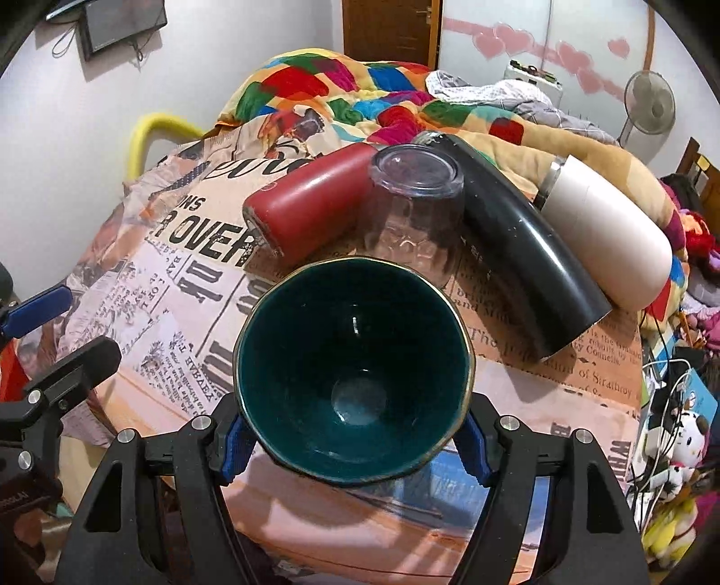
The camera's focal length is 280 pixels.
farther from camera: the dark teal cup near (x=356, y=365) than pixel (x=535, y=149)?
No
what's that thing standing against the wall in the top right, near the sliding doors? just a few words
a fan with a round head
From where this photo was taken, how far away is the black flask near (x=521, y=253)?
About 0.140 m
Now find how far the black flask near (x=521, y=253) is from pixel (x=346, y=279).
About 0.111 m
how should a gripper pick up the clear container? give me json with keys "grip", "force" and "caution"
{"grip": "around the sides", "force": "gentle", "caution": "it's see-through and may be breakable, and other things are close on both sides"}
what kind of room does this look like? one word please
bedroom
Checking: how far is the dark teal cup near (x=356, y=365) from the red bottle near (x=310, y=207)?
About 0.103 m
